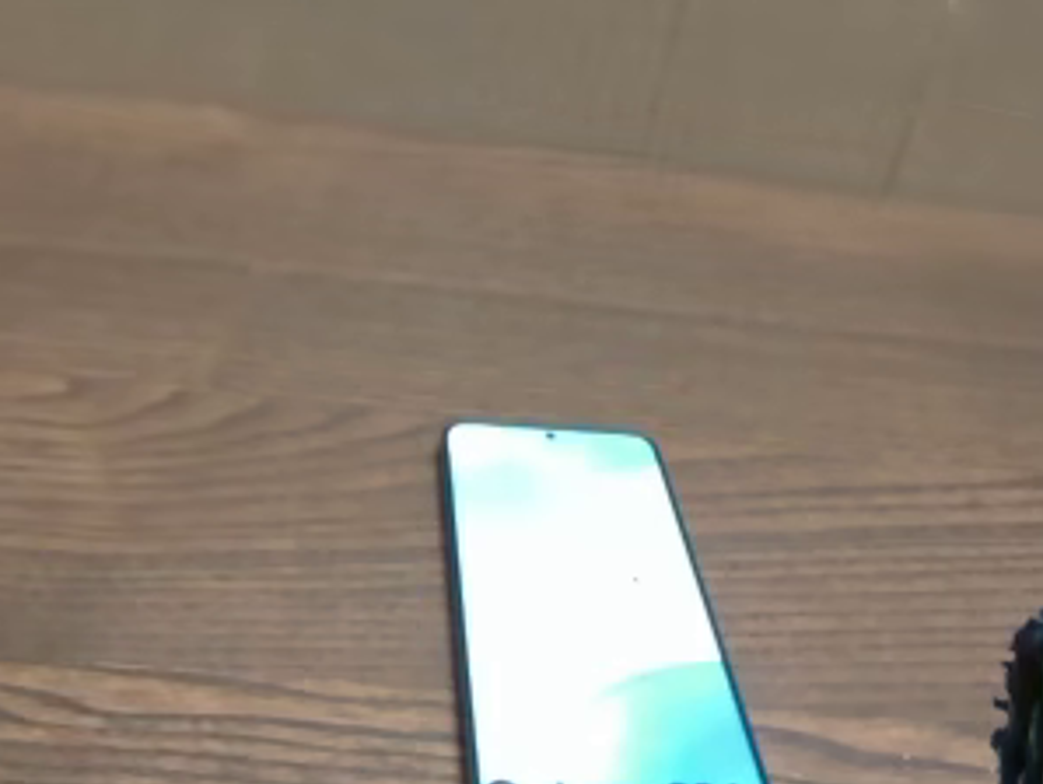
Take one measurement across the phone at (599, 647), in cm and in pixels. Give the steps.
Actual size: about 7.6 cm
Opposite edges: (455, 659), (720, 638)
Size in the image = sqrt((720 - 455)^2 + (659 - 638)^2) = 266 px
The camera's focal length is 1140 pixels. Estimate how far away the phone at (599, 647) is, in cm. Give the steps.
Depth = focal length * actual size / size in the image = 1140 * 7.6 / 266 = 32.6 cm
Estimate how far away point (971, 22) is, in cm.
61.3
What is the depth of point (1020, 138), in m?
0.647
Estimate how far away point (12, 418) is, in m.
0.368
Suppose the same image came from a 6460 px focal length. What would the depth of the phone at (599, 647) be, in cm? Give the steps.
Depth = focal length * actual size / size in the image = 6460 * 7.6 / 266 = 184.6 cm
